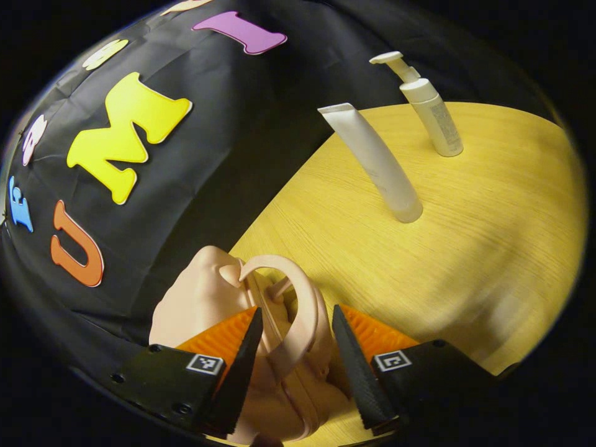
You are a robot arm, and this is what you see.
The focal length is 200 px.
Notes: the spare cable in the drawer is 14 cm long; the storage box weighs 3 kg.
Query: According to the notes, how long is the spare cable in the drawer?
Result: 14 cm
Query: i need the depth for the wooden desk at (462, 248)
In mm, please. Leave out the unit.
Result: 141
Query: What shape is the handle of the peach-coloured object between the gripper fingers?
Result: It is a curved arch.
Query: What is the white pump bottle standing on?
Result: The yellowish wooden table.
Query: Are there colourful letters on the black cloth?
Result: Yes, there are.
